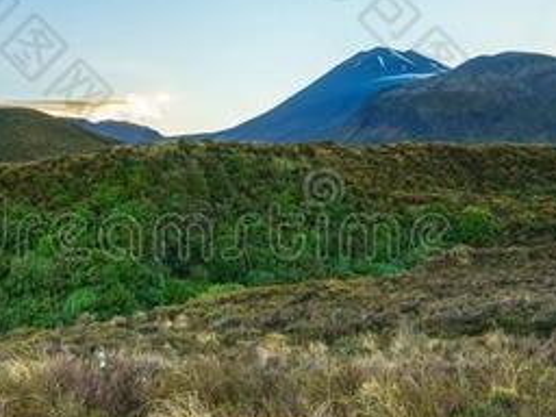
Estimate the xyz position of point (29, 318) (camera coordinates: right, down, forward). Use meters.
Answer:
(-7.38, 3.26, 21.69)

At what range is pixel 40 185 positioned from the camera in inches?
1164

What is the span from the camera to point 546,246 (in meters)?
26.9

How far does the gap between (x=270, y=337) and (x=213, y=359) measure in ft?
15.8

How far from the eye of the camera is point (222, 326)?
16.8 m

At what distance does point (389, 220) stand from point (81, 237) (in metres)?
12.8

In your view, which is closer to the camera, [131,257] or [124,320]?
[124,320]

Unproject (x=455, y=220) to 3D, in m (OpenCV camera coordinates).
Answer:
(7.38, 0.53, 32.66)

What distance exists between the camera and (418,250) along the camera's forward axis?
29184 millimetres

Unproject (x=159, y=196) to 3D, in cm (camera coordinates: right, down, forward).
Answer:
(-464, -45, 2901)

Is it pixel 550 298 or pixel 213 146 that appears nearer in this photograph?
pixel 550 298

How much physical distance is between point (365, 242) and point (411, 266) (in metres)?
2.57

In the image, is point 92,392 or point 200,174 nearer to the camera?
point 92,392

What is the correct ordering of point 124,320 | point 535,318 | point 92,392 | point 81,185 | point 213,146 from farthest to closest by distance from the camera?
point 213,146 > point 81,185 > point 124,320 > point 535,318 > point 92,392

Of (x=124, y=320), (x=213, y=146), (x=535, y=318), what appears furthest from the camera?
(x=213, y=146)

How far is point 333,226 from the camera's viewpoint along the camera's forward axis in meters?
30.5

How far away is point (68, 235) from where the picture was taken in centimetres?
2579

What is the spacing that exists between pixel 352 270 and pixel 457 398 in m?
21.0

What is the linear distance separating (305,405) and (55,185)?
25.0 meters

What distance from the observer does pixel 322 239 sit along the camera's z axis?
96.3ft

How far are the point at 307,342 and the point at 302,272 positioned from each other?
12803 millimetres

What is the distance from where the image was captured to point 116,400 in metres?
6.58

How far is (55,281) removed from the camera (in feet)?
76.5
